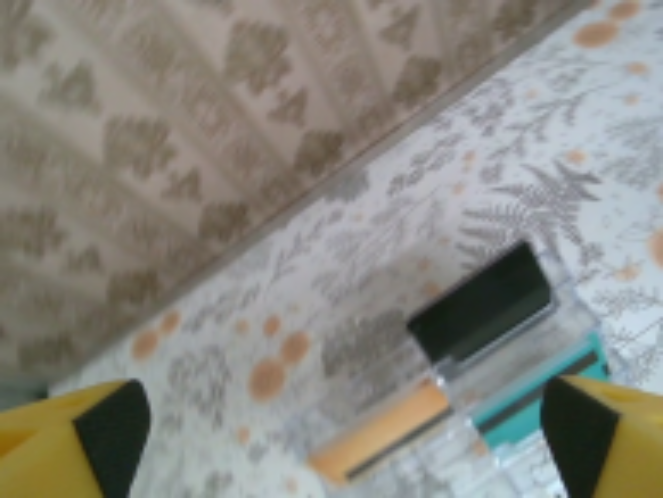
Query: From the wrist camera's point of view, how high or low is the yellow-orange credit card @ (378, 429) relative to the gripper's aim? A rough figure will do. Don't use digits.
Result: fourteen centimetres down
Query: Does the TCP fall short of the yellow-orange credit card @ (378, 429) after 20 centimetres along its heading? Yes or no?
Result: no
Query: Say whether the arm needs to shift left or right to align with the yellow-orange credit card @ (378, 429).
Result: right
